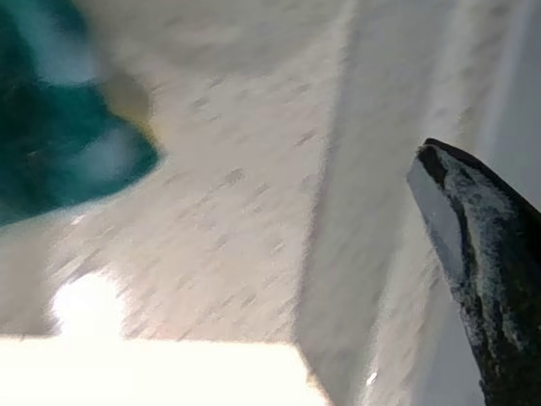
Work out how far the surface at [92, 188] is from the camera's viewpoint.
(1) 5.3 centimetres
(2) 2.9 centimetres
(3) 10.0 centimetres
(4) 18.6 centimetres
(4) 18.6 centimetres
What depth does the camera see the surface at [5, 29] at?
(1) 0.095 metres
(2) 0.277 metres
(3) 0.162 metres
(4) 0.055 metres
(3) 0.162 metres
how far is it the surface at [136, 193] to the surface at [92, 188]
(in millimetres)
16 millimetres
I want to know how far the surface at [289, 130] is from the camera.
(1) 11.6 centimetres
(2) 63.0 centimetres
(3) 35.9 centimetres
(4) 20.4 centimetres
(4) 20.4 centimetres
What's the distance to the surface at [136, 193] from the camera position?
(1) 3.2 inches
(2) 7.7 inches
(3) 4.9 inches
(2) 7.7 inches
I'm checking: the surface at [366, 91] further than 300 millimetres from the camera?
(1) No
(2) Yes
(1) No
